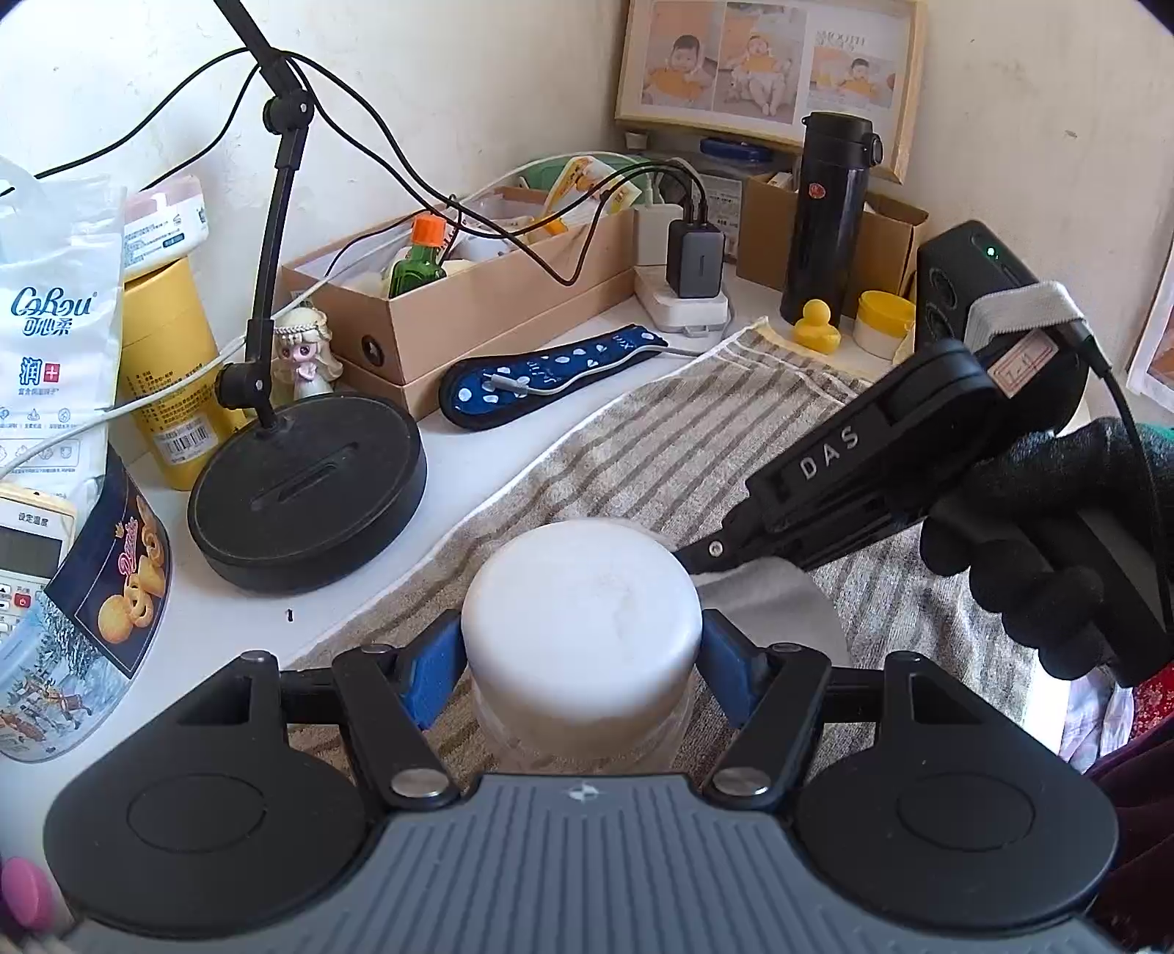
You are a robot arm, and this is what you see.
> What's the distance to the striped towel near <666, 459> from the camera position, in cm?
Maybe 34.1cm.
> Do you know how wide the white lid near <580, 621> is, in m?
I'd estimate 0.056m.
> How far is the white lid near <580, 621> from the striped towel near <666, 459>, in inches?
Roughly 9.2in.
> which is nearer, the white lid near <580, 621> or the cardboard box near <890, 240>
The white lid is in front.
